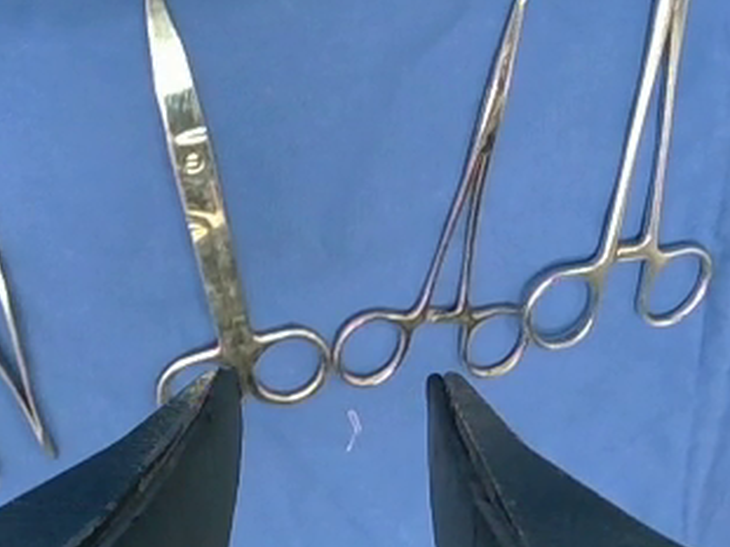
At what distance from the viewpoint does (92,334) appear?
257 millimetres

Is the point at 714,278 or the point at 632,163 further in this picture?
the point at 714,278

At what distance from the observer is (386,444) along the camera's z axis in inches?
12.29

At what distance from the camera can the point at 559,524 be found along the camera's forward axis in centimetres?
8.4

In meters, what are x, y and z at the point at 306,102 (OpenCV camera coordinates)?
(-0.015, -0.044, 0.236)

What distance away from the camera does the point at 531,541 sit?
3.12 inches

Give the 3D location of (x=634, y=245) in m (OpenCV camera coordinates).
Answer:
(0.085, -0.009, 0.291)

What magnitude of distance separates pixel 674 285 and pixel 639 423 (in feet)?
0.205

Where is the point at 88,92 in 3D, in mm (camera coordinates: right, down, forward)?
(-66, -43, 220)

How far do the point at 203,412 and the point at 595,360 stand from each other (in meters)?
0.221

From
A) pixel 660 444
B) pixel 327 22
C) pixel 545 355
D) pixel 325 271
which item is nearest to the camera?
pixel 327 22

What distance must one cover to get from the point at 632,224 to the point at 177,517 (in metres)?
0.220

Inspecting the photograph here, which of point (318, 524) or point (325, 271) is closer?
point (325, 271)

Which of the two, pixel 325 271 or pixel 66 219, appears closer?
pixel 66 219

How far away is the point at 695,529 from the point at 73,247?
11.29 inches

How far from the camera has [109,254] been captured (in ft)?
0.803

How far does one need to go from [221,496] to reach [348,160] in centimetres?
13.5

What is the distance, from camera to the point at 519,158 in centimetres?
26.3

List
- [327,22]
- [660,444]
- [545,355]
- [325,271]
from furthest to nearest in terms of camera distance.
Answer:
[660,444] → [545,355] → [325,271] → [327,22]

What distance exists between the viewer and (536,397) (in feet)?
1.045

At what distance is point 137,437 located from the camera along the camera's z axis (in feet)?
0.365

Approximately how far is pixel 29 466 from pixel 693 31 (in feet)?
0.754

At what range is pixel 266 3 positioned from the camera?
21.9cm
